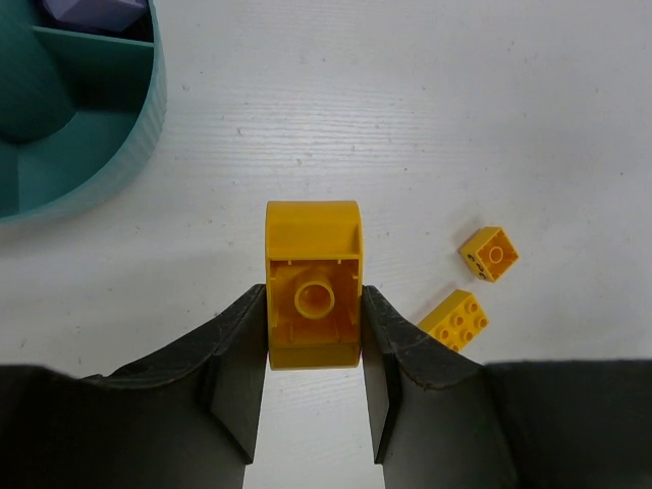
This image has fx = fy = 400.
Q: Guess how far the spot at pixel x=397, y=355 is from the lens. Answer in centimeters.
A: 8.2
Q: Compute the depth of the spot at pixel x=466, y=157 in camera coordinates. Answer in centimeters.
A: 32.1
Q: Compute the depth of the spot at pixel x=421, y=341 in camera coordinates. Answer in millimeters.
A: 90
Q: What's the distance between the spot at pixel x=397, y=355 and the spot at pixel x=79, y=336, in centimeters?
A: 23.4
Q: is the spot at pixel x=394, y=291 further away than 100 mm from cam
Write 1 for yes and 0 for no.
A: 1
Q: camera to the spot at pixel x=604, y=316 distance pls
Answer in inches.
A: 15.3
